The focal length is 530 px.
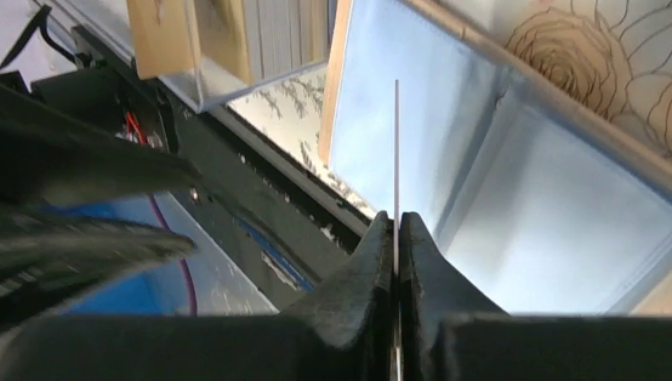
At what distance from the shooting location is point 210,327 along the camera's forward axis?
1.42 inches

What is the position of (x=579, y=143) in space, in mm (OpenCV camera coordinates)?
(66, -12, 134)

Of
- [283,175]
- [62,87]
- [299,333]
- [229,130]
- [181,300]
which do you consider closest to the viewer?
[299,333]

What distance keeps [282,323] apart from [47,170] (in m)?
0.191

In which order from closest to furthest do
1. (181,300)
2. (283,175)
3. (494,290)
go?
1. (494,290)
2. (283,175)
3. (181,300)

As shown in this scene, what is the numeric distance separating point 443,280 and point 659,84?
0.078 metres

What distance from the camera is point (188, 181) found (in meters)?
0.209

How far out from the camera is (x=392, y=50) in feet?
0.591

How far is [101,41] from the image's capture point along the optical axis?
0.490 meters

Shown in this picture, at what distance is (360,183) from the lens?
0.763ft

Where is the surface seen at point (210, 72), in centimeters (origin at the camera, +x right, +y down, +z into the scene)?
(-4.6, -4.4, 19.8)

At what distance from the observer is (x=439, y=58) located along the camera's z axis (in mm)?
164

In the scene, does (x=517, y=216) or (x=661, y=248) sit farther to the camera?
(x=517, y=216)

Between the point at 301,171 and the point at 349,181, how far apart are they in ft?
0.218

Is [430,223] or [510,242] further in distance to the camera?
[430,223]

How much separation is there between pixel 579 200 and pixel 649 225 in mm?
20

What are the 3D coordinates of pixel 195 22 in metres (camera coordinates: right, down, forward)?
(-0.049, -0.059, 0.188)

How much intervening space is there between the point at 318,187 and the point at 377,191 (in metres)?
0.070

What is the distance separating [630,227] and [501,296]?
6.3cm

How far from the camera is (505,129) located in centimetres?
15.1

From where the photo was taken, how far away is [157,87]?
422mm

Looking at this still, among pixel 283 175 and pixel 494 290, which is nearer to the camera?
pixel 494 290

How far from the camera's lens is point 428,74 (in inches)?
6.75
